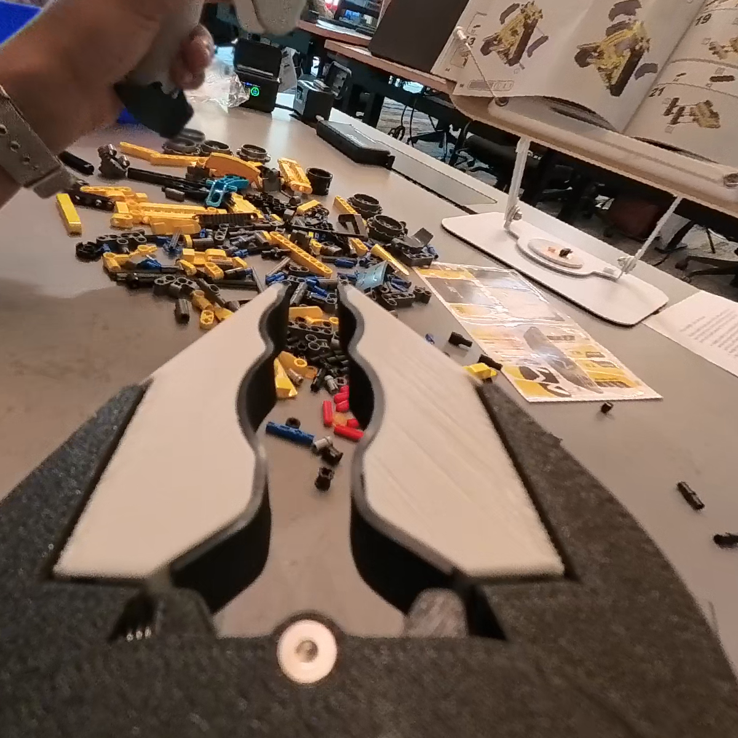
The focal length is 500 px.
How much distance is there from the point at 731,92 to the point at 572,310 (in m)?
0.195

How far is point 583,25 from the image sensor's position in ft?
1.314

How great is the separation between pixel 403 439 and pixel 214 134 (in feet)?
2.091

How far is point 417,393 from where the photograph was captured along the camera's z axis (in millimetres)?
96

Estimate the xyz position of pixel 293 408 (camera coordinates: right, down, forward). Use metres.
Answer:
(-0.042, 0.019, 0.259)

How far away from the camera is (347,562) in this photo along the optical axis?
0.200 m

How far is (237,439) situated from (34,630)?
0.036 metres

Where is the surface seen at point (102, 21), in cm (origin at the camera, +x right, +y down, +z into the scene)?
(-12.9, -16.7, 21.4)

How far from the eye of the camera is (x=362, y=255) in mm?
433

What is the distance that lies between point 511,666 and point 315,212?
46.1cm

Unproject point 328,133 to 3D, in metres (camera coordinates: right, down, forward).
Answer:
(-0.067, -0.360, 0.725)

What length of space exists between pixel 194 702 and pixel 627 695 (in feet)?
0.147

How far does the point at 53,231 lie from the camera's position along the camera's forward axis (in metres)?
0.317

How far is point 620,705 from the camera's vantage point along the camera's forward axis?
57 millimetres

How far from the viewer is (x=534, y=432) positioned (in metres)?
0.090

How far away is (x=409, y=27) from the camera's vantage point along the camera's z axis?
48.9cm

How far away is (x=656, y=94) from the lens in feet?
1.353
